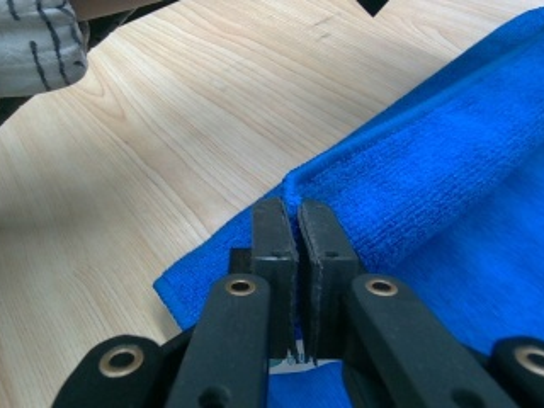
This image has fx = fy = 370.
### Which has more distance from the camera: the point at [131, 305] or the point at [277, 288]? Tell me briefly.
Probably the point at [131, 305].

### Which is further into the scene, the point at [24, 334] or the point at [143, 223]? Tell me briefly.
The point at [143, 223], I'd say.

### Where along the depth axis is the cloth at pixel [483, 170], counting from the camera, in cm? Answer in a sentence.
The cloth at pixel [483, 170] sits about 16.3 cm away.

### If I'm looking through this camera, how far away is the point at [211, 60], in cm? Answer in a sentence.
That's 30.2 cm.

